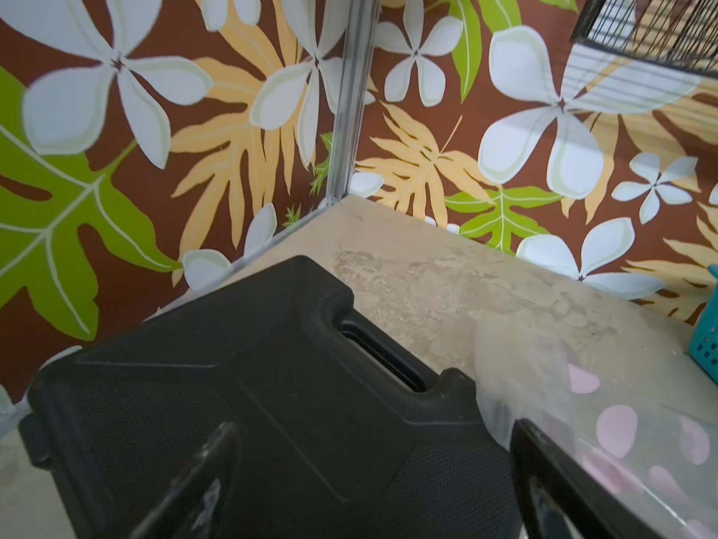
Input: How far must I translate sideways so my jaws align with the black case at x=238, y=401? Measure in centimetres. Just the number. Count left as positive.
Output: 7.4
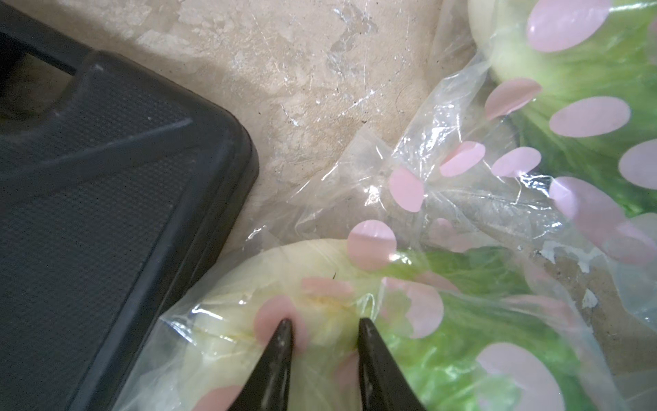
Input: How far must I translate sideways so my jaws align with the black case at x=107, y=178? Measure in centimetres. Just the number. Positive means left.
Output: 8.5
